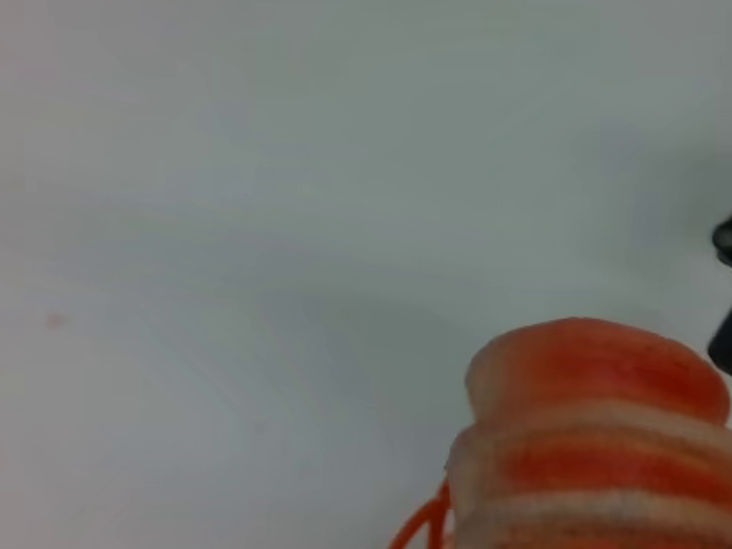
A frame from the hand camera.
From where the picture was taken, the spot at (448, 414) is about 32.6 cm away.
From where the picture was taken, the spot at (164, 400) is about 33.1 cm away.
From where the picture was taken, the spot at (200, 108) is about 40.3 cm away.
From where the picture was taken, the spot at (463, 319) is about 34.5 cm away.
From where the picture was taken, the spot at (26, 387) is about 33.5 cm away.
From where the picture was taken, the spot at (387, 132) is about 39.4 cm away.
